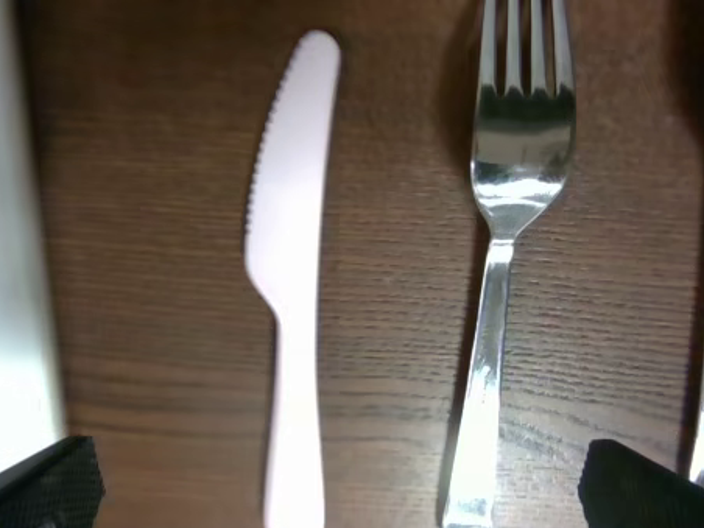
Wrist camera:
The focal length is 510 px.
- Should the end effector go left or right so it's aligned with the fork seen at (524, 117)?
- Right.
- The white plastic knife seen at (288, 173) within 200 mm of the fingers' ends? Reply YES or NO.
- YES.
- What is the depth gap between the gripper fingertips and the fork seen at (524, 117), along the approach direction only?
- 65 mm.
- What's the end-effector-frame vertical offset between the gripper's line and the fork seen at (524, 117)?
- Up: 55 mm.
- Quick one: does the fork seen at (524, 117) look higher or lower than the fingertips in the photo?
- Higher.
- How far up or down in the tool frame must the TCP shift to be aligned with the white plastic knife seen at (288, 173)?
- Up: 37 mm.
